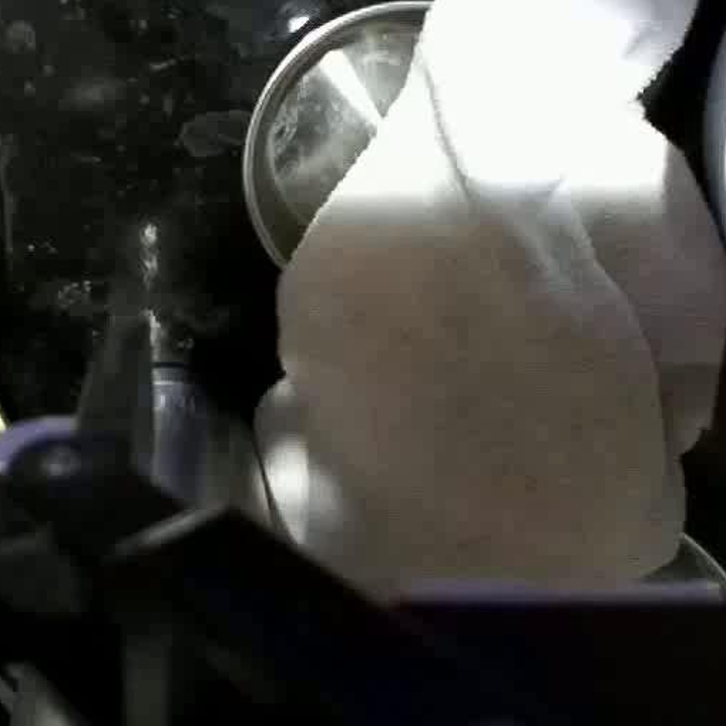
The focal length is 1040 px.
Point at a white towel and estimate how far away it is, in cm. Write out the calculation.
Position in the image: (486, 393)
Opposite edges: (348, 170), (714, 222)
Size in pixels = sqrt((714 - 348)**2 + (222 - 170)**2) = 370 px
True size ~ 11.9 cm
Depth = focal length * true size / size in pixels = 1040 * 11.9 / 370 = 33.4 cm
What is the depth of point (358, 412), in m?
0.35
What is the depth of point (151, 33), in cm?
37.7
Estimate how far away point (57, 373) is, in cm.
41.1
